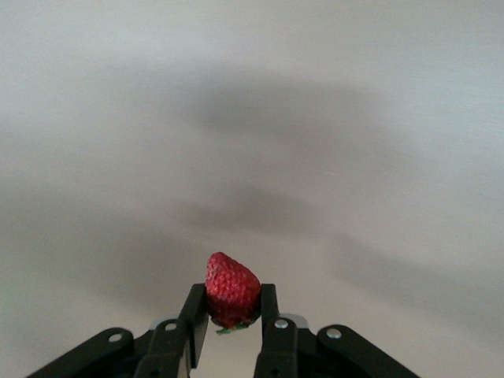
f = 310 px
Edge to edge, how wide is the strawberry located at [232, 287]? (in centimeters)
2.6
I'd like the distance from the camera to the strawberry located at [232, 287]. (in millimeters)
140
